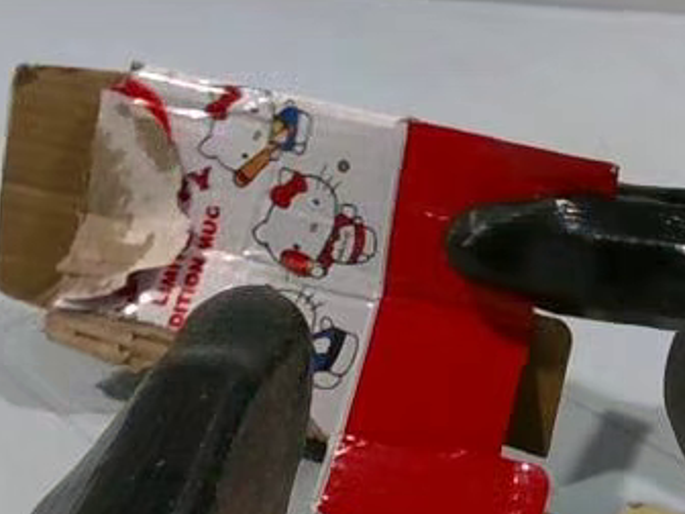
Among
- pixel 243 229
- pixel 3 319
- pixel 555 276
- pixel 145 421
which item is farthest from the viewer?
pixel 3 319

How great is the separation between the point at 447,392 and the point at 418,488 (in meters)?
0.02

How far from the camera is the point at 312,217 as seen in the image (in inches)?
8.28

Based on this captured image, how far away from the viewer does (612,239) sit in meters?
0.17

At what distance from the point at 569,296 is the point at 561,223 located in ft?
0.06

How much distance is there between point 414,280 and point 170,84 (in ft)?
0.26

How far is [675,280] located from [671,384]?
0.07 m

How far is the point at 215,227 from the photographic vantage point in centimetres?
21.9

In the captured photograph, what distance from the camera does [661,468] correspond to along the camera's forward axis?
23.7 cm

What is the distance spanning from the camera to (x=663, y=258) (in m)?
0.17

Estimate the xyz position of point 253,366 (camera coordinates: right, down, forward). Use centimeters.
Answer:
(-0.8, 1.0, 8.0)

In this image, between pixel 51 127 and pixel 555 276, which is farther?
pixel 51 127

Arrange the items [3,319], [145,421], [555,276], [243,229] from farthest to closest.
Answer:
[3,319] > [243,229] > [555,276] > [145,421]

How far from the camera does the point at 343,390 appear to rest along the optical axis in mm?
210

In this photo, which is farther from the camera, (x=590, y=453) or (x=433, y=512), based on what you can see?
(x=590, y=453)

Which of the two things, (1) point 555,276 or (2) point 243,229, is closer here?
(1) point 555,276

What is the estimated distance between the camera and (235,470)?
0.07 metres

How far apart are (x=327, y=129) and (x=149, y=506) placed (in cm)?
15.2

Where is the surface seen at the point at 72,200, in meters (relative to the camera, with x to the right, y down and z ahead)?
(-0.071, -0.015, 0.231)

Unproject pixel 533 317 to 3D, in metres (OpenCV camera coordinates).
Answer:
(0.046, 0.015, 0.198)

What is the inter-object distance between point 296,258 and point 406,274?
2.9cm

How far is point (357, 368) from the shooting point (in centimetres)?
20.9

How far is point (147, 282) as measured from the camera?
22.5 cm
